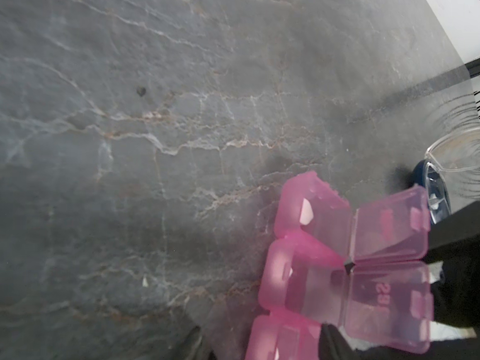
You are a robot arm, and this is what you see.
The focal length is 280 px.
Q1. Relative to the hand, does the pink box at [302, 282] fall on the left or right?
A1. Right, I think.

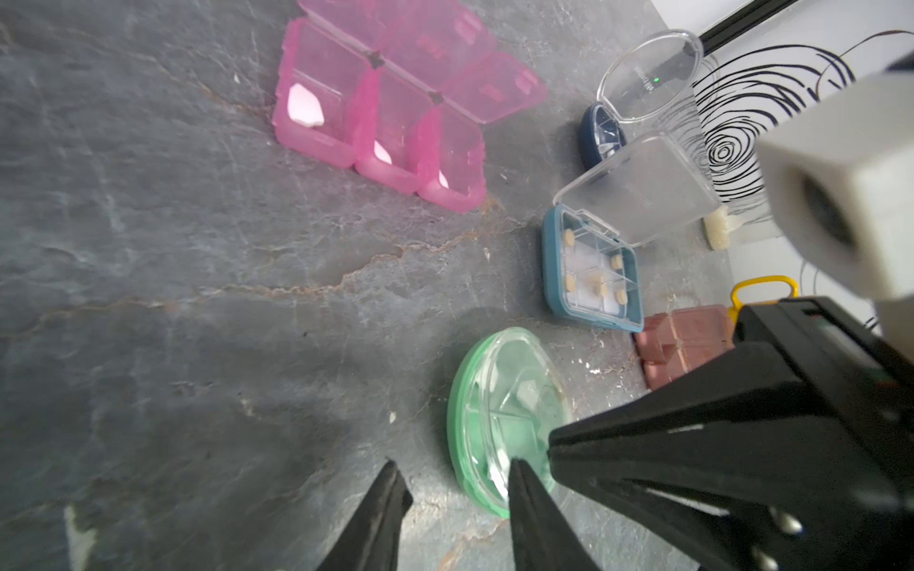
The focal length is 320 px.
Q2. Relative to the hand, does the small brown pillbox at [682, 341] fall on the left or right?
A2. Right, I think.

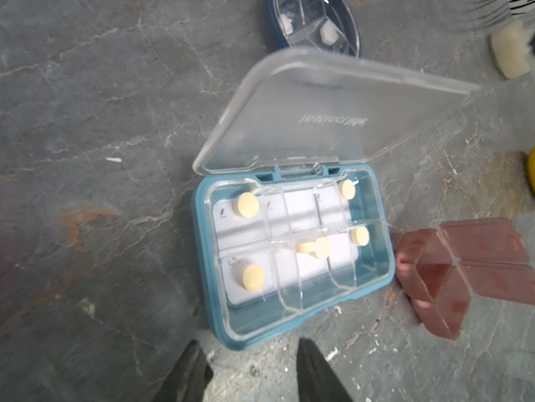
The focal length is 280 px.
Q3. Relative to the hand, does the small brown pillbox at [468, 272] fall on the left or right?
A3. Right, I think.

